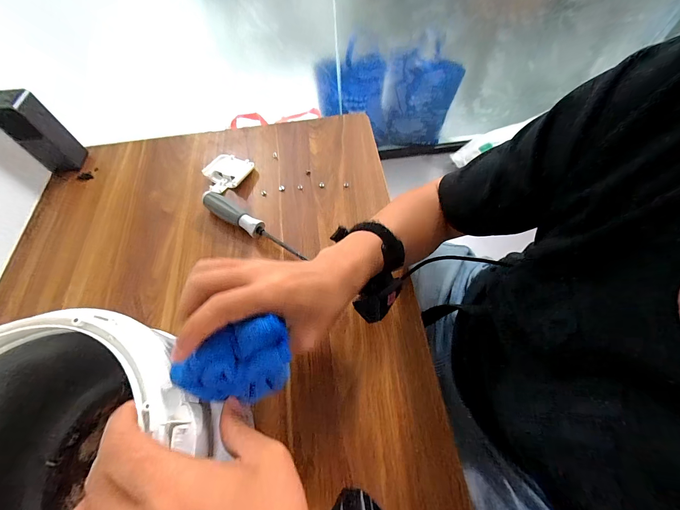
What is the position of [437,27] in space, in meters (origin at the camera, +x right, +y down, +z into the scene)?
(0.341, -0.794, 1.064)

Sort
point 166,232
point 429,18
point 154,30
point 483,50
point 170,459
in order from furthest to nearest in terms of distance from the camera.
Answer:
point 154,30
point 483,50
point 429,18
point 166,232
point 170,459

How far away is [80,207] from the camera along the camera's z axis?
517 mm

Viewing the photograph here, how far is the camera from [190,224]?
48.8 cm

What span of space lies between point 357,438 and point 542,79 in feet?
5.235

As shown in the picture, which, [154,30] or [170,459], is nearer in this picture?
[170,459]

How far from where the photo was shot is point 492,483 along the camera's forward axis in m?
0.411

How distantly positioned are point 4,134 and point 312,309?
624 mm

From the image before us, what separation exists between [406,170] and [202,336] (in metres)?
1.563

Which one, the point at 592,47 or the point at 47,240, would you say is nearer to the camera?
the point at 47,240

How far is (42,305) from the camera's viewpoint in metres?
0.429

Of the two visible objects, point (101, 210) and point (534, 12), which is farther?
point (534, 12)

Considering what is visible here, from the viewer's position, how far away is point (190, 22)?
4.436ft

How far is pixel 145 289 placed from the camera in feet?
1.438

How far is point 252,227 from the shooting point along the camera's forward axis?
448 millimetres

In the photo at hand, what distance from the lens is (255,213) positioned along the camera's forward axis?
0.482 meters

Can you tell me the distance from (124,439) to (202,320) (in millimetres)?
67

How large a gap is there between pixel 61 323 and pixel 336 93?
1235mm

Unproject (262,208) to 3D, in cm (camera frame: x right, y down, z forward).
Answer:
(-12.5, -7.5, 49.0)

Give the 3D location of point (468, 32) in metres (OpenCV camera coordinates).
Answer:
(0.469, -0.811, 1.109)

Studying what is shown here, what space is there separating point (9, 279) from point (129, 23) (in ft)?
4.236

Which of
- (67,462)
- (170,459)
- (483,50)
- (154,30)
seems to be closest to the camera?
(170,459)

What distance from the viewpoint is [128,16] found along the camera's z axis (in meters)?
1.192
